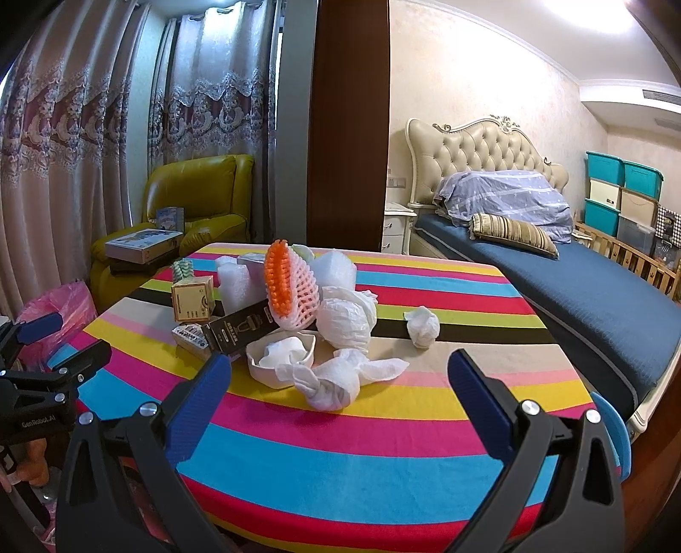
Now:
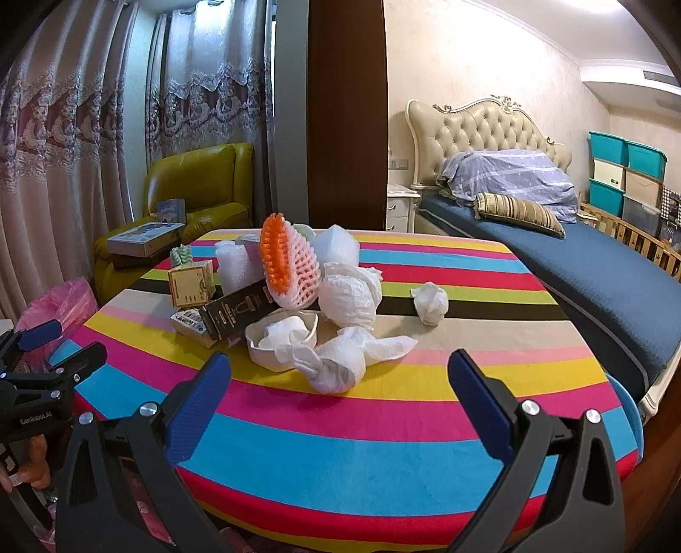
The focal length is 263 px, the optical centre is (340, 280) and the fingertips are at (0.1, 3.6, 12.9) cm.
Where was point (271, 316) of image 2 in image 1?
[271, 336]
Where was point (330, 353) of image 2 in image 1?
[328, 374]
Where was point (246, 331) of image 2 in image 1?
[247, 349]
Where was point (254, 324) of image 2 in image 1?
[255, 343]
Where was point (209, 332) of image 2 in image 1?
[210, 348]
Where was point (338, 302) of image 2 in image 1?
[335, 325]
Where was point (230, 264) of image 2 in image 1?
[232, 283]
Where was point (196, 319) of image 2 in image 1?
[198, 334]
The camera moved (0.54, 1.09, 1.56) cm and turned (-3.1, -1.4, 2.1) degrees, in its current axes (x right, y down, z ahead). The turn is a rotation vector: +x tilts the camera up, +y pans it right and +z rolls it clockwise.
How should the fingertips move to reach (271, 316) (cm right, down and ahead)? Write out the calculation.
In image 1: (271, 336)
Lens distortion: small
Corrected for the turn = (271, 336) rotated by (3.1, 1.4, -2.1) degrees = (280, 323)
Parallax in x = 280 − 271 = 9 px, too small to triangulate
Estimated depth ≈ 28.7 cm
Right of the camera ≈ -7.7 cm
Down from the camera ≈ 4.1 cm
Offset = (right, down, depth) − fingertips = (-7.7, 4.1, 28.7) − (0.1, 3.6, 12.9) = (-7.8, 0.5, 15.8) cm
Would the fingertips close on that exact spot? no
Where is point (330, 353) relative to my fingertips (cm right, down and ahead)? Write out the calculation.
In image 1: (328, 374)
Lens distortion: small
Corrected for the turn = (328, 374) rotated by (3.1, 1.4, -2.1) degrees = (338, 358)
Parallax in x = 338 − 330 = 8 px, too small to triangulate
Estimated depth ≈ 21.5 cm
Right of the camera ≈ -0.8 cm
Down from the camera ≈ 6.2 cm
Offset = (right, down, depth) − fingertips = (-0.8, 6.2, 21.5) − (0.1, 3.6, 12.9) = (-0.9, 2.6, 8.6) cm
Would the fingertips close on that exact spot? no
